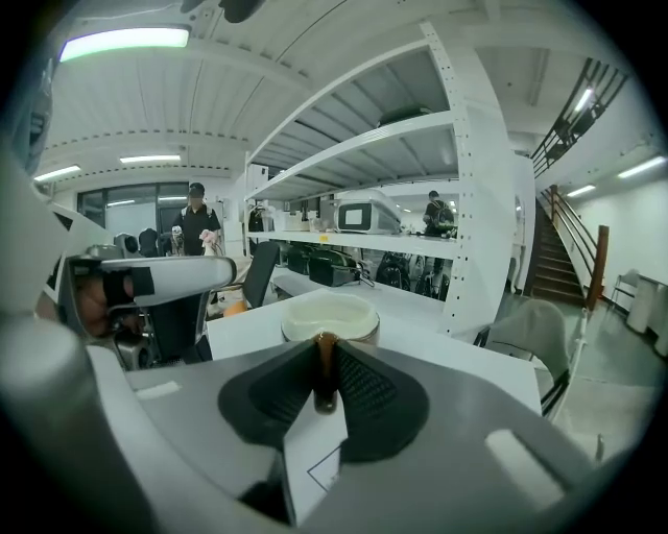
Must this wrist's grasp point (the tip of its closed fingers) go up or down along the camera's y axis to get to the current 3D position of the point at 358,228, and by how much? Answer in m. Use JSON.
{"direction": "up", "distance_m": 0.235}

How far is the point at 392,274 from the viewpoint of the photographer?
4.453 ft

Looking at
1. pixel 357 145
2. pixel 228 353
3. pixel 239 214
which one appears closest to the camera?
pixel 228 353

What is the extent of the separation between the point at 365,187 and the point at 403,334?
1260 mm

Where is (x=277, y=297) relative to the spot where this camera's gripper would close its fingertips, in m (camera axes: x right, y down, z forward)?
(-0.473, 0.255, 1.243)

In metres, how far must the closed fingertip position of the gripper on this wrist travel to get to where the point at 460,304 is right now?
0.493

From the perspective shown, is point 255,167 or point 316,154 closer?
point 316,154

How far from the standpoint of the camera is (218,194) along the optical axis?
3694 mm

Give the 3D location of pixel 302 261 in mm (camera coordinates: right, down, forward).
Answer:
(-249, -18, 1347)

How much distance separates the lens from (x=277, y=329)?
0.231 meters

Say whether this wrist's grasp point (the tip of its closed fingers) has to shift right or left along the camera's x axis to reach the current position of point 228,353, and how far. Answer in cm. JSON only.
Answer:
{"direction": "left", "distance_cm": 12.6}

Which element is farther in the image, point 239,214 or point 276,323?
point 239,214

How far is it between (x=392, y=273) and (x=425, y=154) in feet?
3.220

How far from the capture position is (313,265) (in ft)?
3.903

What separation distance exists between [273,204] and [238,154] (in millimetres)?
2166

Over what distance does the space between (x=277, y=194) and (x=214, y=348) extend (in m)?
1.642

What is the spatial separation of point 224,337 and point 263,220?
515.0cm

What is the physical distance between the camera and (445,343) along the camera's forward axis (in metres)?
0.184

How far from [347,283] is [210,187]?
479.7 cm

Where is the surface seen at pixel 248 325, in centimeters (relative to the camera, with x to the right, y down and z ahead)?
(-13.3, 10.1, 22.9)

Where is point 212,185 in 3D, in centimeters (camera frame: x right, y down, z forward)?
(-333.7, -220.6, 355.8)

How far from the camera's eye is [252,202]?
436.7 cm

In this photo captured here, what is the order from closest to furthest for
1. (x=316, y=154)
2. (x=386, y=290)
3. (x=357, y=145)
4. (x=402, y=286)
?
(x=357, y=145) < (x=316, y=154) < (x=386, y=290) < (x=402, y=286)

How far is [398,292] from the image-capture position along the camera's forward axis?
3.440 feet

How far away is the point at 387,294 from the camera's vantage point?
3.351ft

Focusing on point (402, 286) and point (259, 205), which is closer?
point (402, 286)

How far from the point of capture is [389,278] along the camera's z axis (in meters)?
1.364
